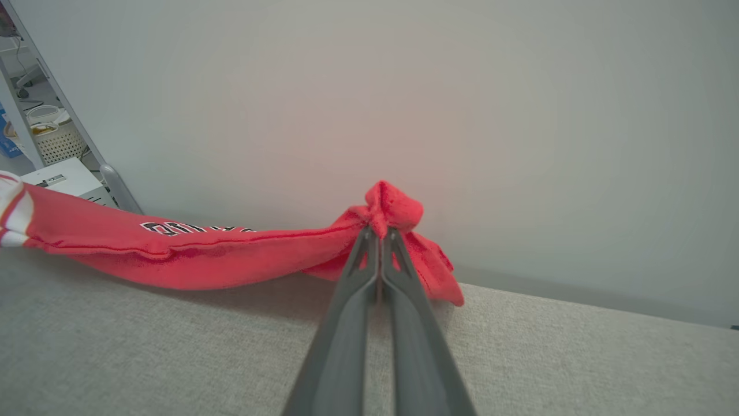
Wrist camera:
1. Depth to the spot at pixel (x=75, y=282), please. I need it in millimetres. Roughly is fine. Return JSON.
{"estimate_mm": 185}
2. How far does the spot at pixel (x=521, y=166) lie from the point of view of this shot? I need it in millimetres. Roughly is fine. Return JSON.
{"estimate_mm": 261}
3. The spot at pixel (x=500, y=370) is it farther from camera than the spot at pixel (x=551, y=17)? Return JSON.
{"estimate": false}
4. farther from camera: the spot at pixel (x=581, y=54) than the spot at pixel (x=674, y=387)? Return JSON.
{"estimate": true}
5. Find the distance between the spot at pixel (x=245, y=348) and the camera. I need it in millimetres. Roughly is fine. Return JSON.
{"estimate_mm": 152}
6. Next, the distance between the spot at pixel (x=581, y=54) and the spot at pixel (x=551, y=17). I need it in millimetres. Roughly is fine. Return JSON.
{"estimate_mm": 35}
